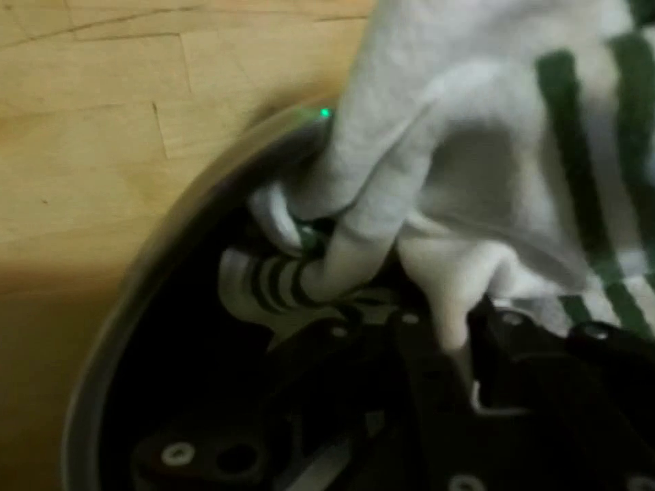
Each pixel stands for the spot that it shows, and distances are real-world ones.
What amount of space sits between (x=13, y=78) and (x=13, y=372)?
0.424 ft

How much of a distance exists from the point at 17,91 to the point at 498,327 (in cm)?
18.0

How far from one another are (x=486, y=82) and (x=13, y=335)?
21.6cm

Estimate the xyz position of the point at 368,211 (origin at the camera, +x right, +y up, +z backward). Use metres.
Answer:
(0.011, 0.009, -0.132)

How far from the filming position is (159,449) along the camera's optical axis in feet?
0.278

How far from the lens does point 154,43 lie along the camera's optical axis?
18.8 centimetres

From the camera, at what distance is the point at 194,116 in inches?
8.02

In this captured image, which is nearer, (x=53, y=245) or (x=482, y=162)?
(x=482, y=162)

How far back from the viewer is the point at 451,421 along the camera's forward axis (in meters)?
0.083

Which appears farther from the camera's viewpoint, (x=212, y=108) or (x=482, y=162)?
(x=212, y=108)

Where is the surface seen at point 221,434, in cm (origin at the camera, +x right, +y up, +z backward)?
(-1.8, -3.3, -8.8)

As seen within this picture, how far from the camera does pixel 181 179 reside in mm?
213

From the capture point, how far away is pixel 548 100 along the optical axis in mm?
118

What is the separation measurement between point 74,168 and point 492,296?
163mm

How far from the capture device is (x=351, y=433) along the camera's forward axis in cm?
12.2

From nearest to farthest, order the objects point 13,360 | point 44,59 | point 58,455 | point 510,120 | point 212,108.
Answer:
point 510,120
point 44,59
point 212,108
point 13,360
point 58,455

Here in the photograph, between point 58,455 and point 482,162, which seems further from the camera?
point 58,455

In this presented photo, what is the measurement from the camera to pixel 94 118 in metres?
0.193

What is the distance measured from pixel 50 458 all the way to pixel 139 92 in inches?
7.42

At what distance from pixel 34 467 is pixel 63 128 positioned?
0.570ft

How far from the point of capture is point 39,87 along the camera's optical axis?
183mm

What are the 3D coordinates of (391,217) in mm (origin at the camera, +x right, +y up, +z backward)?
(17, 8, -132)

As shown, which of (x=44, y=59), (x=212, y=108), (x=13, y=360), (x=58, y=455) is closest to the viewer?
(x=44, y=59)
